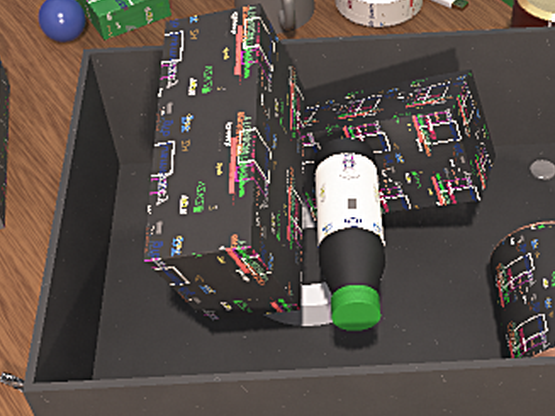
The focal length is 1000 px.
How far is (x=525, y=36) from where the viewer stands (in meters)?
0.750

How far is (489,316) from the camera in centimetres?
71.7

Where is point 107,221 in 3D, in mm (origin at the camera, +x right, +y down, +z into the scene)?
(-131, 11, 787)

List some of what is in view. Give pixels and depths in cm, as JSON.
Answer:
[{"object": "box", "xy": [408, 140], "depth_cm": 67.9}]

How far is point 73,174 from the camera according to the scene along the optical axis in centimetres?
69.0

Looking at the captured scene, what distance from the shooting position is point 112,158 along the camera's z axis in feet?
2.695

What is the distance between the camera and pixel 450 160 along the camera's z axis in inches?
26.59

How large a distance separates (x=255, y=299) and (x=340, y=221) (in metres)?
0.073

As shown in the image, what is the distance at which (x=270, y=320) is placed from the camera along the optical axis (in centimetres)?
72.9

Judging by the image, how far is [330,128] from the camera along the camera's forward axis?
699mm

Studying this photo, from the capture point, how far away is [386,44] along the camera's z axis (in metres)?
0.756

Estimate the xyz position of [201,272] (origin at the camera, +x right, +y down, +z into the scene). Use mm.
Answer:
(-45, 39, 599)
